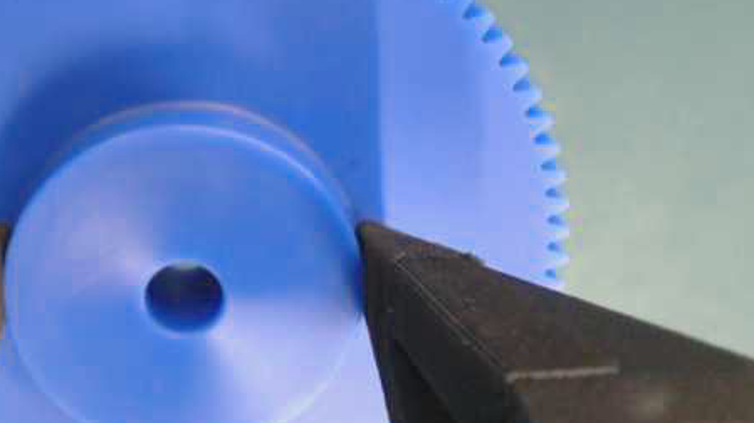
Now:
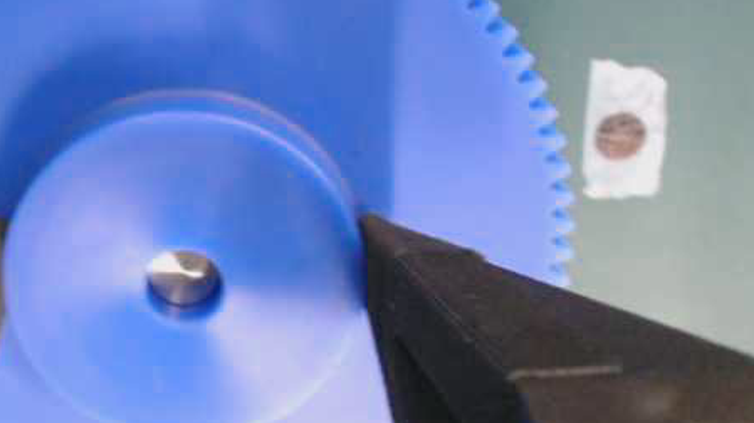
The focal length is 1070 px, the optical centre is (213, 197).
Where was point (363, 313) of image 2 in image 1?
moved
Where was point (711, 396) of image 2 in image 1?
on the gripper
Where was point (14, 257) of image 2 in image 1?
moved
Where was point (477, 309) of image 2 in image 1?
on the gripper
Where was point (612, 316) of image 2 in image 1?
on the gripper
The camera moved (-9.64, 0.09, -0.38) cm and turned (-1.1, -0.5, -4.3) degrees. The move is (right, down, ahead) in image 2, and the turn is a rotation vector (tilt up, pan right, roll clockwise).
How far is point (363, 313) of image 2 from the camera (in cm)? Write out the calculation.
Same point in image 1: it moved, so can't triangulate
Depth by eye ≈ 16.2 cm
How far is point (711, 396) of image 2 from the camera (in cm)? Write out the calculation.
Same point in image 1: it moves with the camera, so can't triangulate
Depth by eye ≈ 9.3 cm
